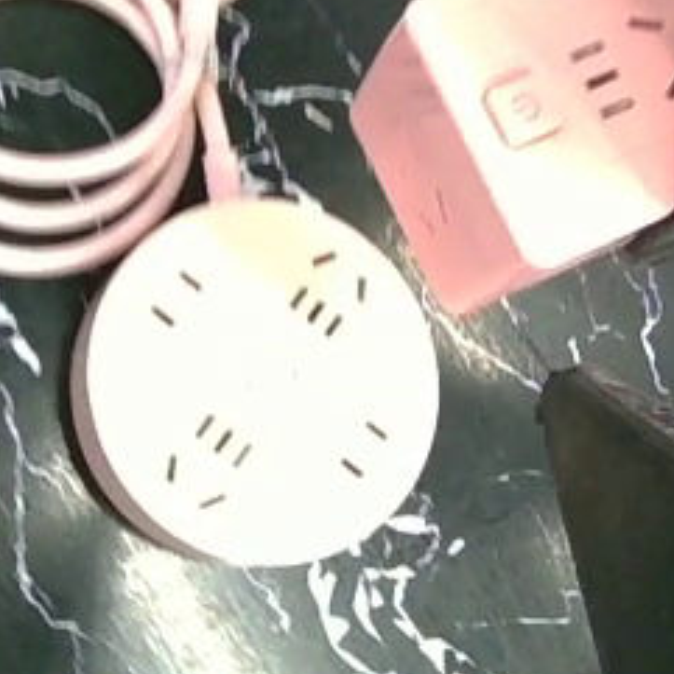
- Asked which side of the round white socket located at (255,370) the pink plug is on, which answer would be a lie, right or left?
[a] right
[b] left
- [b] left
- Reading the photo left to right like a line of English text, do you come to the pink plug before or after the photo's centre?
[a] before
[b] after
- [b] after
